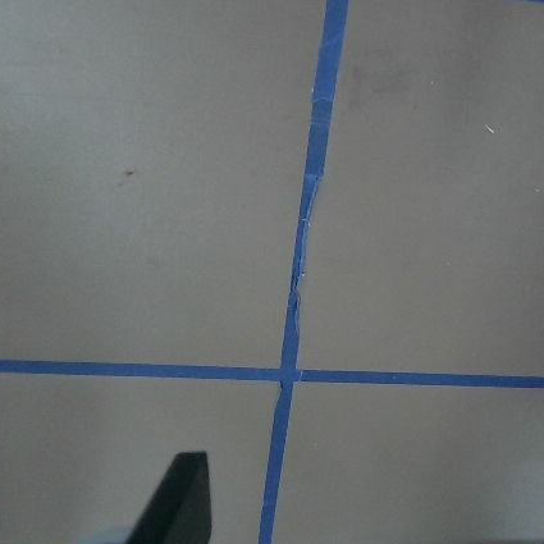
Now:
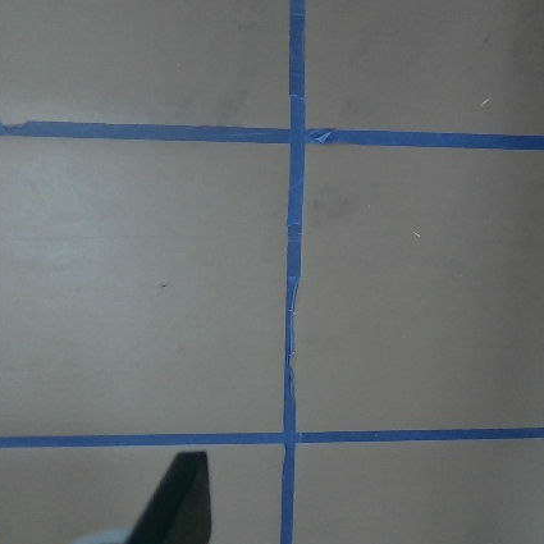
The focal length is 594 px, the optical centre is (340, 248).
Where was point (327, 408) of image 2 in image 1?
[338, 344]
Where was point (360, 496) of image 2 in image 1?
[365, 441]
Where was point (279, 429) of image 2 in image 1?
[275, 365]
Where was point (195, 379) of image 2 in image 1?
[170, 299]
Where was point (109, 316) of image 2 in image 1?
[51, 210]
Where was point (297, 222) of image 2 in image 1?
[327, 96]
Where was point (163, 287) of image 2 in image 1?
[129, 174]
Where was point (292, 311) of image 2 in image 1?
[307, 221]
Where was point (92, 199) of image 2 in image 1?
[22, 33]
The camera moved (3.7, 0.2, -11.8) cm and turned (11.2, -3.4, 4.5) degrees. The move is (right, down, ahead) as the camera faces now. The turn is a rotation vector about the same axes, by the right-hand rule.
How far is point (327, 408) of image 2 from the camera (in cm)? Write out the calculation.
In image 1: (338, 344)
Lens distortion: small
Corrected for the turn = (338, 344) rotated by (-11.2, 3.4, -4.5) degrees = (387, 467)
Parallax in x = 387 − 327 = 60 px
Pixels from centre = 387 − 340 = 47 px
Depth = (focal length × move right − pixels from centre × move ahead) ÷ parallax = (594 × 3.7 − 47 × (-11.8)) ÷ 60 = (2197.8 − (-554.6)) ÷ 60 = 2752.4 ÷ 60 = 45.9 cm
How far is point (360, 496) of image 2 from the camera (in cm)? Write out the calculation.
In image 1: (365, 441)
Lens distortion: small
Corrected for the turn = (365, 441) rotated by (-11.2, 3.4, -4.5) degrees = (426, 577)
Parallax in y = 577 − 496 = 81 px
Pixels from centre = 577 − 248 = 329 px
Depth = (focal length × move down − pixels from centre × move ahead) ÷ parallax = (594 × 0.2 − 329 × (-11.8)) ÷ 81 = (118.8 − (-3882.2)) ÷ 81 = 4001 ÷ 81 = 49.4 cm
